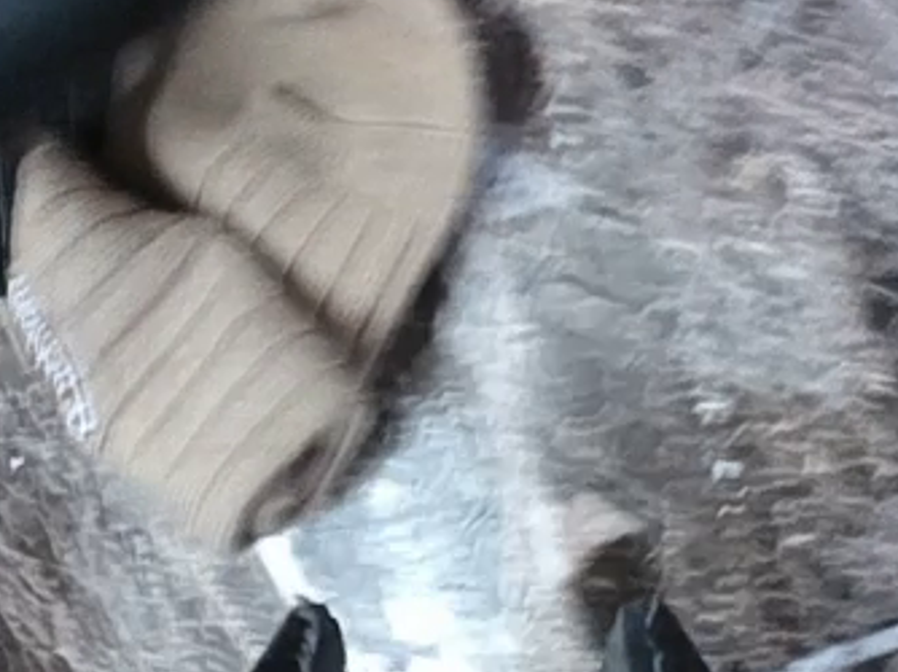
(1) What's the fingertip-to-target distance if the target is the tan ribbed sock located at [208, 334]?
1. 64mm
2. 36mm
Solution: 1
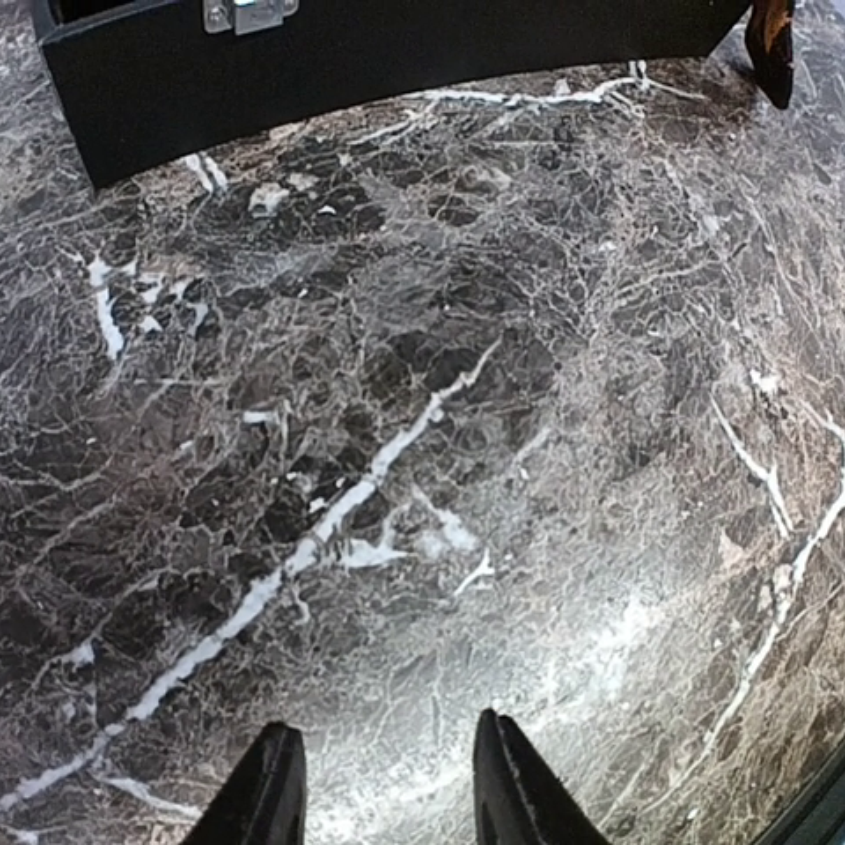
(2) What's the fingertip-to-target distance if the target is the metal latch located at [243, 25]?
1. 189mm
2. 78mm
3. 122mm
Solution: 1
